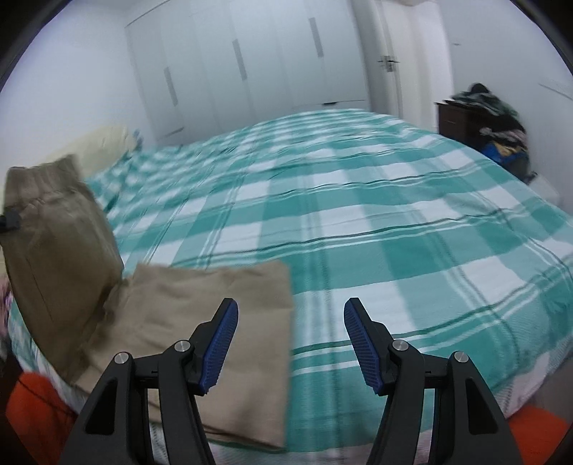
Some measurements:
Operator: Find the real distance, not the image one, between the bed at pixel <359, 199> and pixel <354, 292>. Give it in centimeters.
Robot: roughly 20.6 centimetres
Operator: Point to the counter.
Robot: I can't find the counter in this picture.
